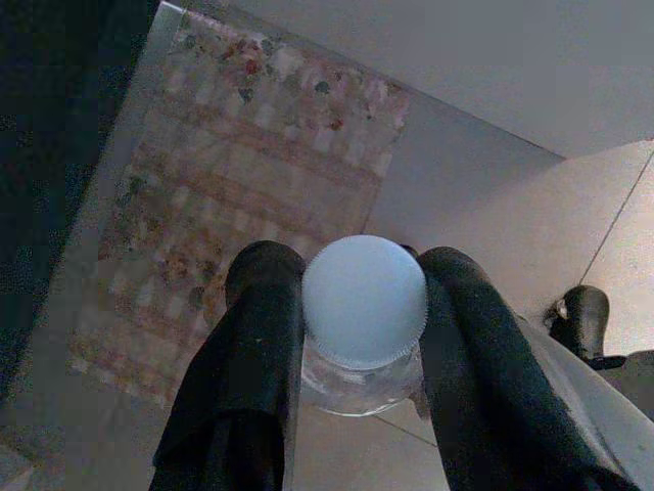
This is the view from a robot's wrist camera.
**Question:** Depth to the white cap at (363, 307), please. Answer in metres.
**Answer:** 0.085 m

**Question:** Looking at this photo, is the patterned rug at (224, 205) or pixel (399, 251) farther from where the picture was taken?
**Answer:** the patterned rug at (224, 205)

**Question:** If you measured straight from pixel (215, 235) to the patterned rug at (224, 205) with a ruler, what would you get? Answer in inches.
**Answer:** 2.0 in

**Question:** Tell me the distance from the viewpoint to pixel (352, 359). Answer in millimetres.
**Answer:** 83 mm

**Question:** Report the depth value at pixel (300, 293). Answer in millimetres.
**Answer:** 86 mm

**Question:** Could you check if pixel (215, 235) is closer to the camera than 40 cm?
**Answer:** no

